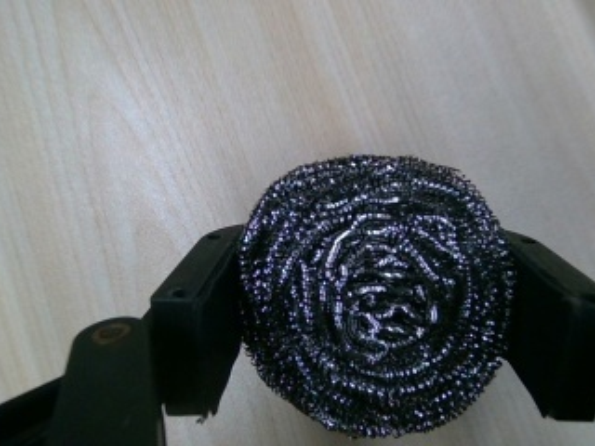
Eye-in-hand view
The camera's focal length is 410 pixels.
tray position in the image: Not in the image
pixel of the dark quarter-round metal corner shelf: Dark quarter-round metal corner shelf not visible
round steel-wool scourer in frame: Y
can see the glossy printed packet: N
